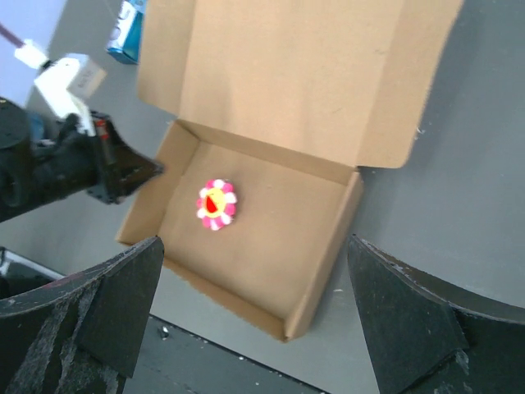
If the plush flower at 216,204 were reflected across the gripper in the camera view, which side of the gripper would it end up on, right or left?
Right.
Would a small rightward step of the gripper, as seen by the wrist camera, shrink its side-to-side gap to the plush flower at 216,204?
No.
